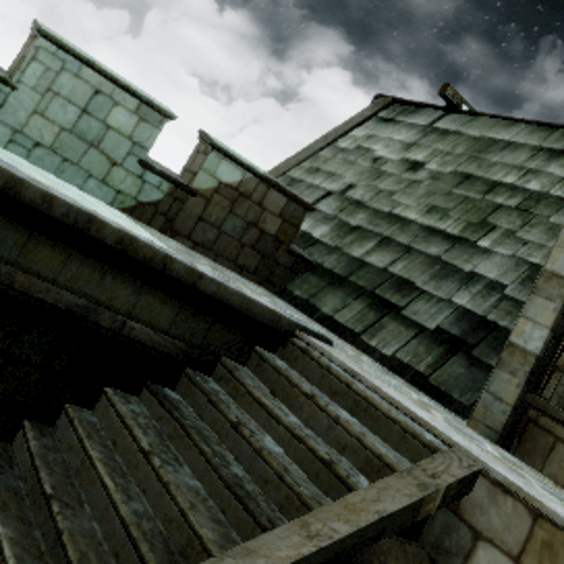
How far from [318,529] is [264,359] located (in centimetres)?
236

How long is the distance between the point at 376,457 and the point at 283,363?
5.44 ft

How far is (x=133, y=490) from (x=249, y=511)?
92 centimetres

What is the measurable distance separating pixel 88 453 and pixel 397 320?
5.79 meters

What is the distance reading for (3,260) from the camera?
533cm

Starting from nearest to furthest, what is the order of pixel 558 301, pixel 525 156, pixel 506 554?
pixel 506 554 → pixel 558 301 → pixel 525 156

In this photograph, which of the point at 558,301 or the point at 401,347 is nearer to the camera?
the point at 558,301

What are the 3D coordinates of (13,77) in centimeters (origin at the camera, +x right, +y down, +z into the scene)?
(-357, -269, 820)

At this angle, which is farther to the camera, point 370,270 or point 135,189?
point 370,270

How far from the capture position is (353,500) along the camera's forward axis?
4.90m

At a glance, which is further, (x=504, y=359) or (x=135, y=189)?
(x=135, y=189)

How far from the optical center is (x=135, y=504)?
16.8 ft

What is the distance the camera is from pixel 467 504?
17.2 ft

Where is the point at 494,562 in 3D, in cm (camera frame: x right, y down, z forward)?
(137, 175, 499)

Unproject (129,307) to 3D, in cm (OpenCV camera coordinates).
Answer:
(-139, 19, 612)

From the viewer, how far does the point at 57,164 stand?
8949 mm

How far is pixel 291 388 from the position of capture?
646 centimetres

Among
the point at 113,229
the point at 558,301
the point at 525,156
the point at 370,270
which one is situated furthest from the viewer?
the point at 525,156

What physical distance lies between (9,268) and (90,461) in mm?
1625

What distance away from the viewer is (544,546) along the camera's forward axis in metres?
4.81

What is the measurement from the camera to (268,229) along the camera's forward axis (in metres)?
11.3

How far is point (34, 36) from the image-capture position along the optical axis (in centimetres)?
829

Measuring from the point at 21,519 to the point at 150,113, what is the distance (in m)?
6.01
